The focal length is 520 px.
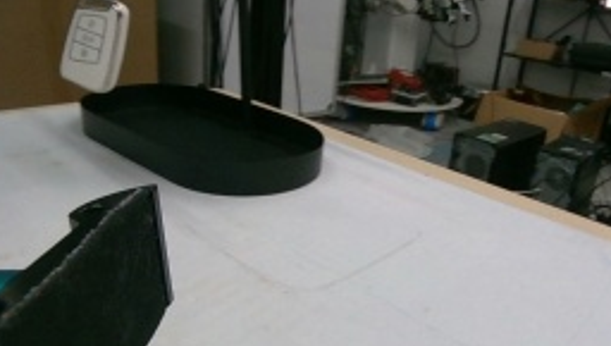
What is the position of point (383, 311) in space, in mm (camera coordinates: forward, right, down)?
(300, 46, 81)

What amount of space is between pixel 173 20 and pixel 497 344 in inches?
96.77

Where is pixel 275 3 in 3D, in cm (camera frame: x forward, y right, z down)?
(134.5, -7.1, -43.2)

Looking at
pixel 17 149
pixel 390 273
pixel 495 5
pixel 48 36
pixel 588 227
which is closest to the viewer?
pixel 390 273

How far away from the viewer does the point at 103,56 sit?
37.3 cm

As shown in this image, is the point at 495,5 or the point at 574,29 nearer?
the point at 574,29

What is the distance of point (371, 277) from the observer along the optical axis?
33.2cm

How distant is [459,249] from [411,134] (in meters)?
2.60

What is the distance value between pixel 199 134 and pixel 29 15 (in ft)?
5.04

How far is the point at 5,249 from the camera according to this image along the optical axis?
1.139ft

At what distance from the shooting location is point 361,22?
318.1 centimetres

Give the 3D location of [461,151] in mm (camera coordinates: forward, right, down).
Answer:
(1669, 518, -71)

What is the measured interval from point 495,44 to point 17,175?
3263 mm

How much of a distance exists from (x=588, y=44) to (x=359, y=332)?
9.856ft

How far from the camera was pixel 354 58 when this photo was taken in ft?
10.78

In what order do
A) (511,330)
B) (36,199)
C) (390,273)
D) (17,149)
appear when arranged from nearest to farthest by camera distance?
1. (511,330)
2. (390,273)
3. (36,199)
4. (17,149)

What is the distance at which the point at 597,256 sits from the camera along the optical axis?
371 mm

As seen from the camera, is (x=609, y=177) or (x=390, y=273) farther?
(x=609, y=177)

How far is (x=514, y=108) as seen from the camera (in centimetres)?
249.1

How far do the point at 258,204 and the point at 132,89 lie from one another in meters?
0.30

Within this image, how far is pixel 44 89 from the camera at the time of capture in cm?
190.3

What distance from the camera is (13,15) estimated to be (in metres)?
1.81

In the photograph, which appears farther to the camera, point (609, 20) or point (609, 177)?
point (609, 20)
